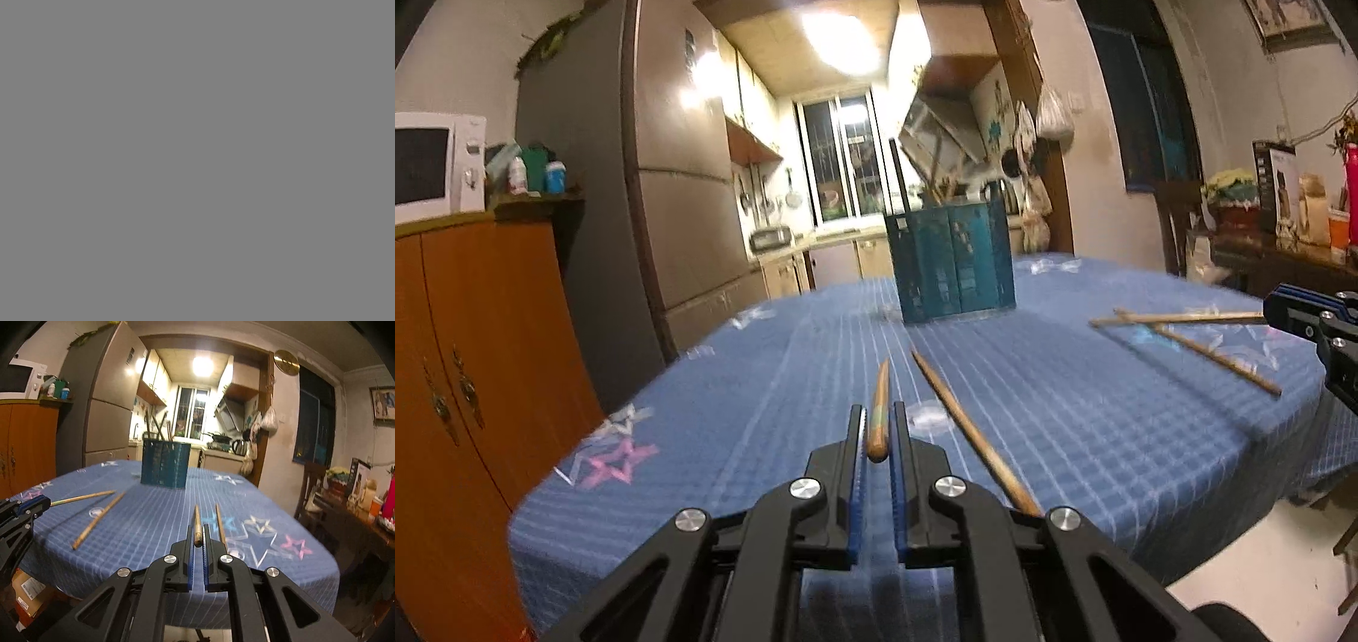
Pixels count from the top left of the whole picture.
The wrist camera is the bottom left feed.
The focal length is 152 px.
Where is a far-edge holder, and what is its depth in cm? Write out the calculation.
Pixel: (164, 464)
Opposite edges: (141, 460), (188, 467)
Size in the image = sqrt((188 - 141)^2 + (467 - 460)^2) = 48 px
Real size: about 14.3 cm
Distance = focal length * real size / size in the image = 152 * 14.3 / 48 = 45.3 cm
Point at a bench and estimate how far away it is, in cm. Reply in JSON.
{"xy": [153, 525], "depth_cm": 24.5}
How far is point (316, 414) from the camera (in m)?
1.30
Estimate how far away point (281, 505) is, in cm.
155.9
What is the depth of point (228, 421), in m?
2.45
